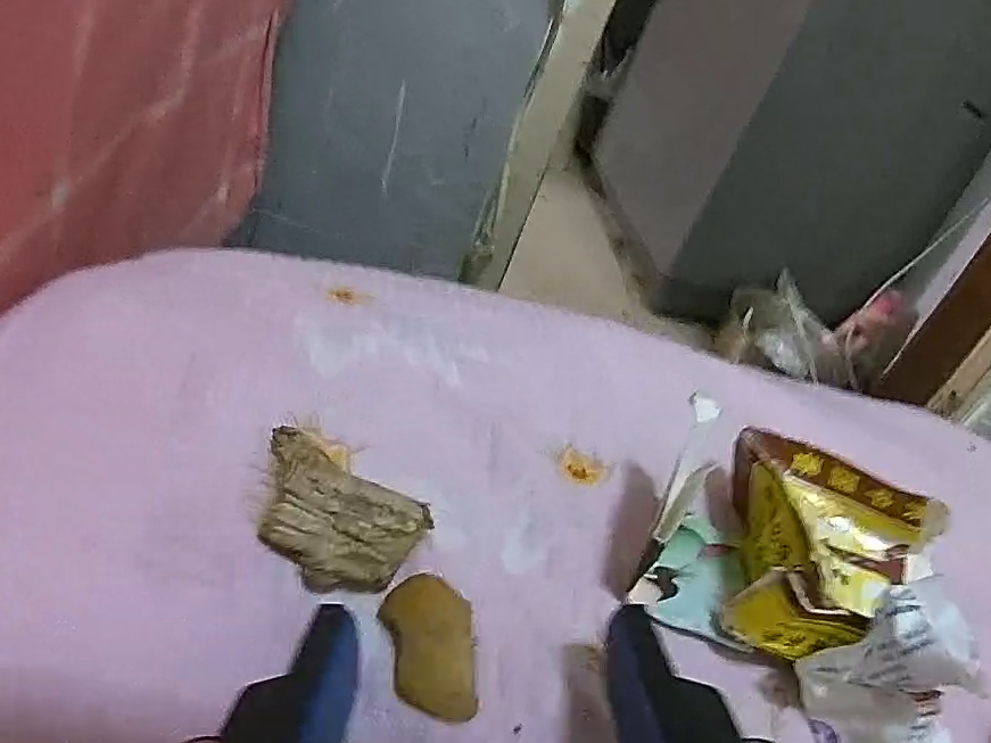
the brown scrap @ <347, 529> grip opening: 3 cm
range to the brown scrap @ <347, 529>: 13 cm
